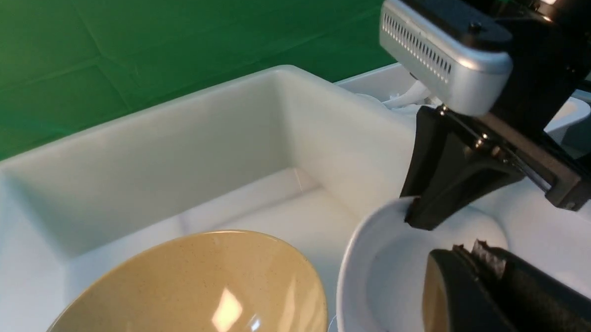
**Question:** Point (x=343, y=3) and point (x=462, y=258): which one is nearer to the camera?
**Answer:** Point (x=462, y=258)

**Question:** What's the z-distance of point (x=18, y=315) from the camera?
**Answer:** 40.1 cm

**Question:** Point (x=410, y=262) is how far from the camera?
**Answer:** 31.6 cm

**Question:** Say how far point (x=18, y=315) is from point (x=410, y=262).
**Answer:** 34.5 cm

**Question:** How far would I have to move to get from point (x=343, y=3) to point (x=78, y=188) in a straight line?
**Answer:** 44.1 cm

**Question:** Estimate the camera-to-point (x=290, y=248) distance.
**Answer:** 38.0 cm

